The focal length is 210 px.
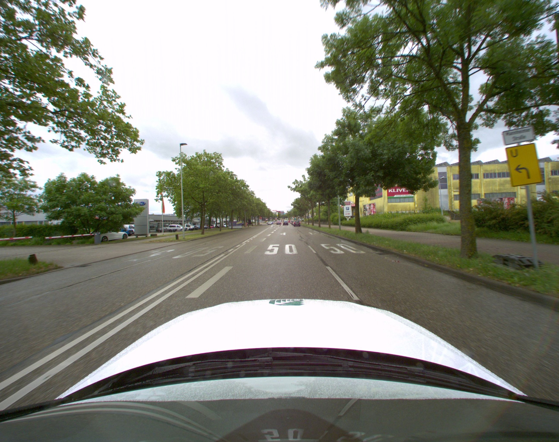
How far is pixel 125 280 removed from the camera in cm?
600

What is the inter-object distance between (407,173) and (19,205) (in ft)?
100

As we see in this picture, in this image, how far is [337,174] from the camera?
15207 mm

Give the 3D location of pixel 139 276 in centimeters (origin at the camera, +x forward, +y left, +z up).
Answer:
(629, 432, -169)

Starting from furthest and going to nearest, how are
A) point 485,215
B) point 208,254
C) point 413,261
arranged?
point 485,215, point 208,254, point 413,261

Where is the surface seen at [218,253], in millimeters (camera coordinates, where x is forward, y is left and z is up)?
(10192, 3168, -1611)

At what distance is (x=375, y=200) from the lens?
51.0 metres

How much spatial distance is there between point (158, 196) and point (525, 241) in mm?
33609

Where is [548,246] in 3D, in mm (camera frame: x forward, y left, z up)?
(8068, -10211, -999)

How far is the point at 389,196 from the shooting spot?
4550 cm

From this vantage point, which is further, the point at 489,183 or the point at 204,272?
the point at 489,183

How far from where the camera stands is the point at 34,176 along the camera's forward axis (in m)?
9.50

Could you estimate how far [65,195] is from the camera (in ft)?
63.4

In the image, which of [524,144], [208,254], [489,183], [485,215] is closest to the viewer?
[524,144]

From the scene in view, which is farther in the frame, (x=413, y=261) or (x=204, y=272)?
(x=413, y=261)

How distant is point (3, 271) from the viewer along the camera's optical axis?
7.62 metres

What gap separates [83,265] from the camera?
9.69m

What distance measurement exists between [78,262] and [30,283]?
4.27m

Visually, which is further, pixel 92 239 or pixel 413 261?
pixel 92 239

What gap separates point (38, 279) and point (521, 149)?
14.6 metres

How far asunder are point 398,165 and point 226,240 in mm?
14227

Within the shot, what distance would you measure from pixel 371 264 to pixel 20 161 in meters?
14.3

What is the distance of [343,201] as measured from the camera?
3491cm
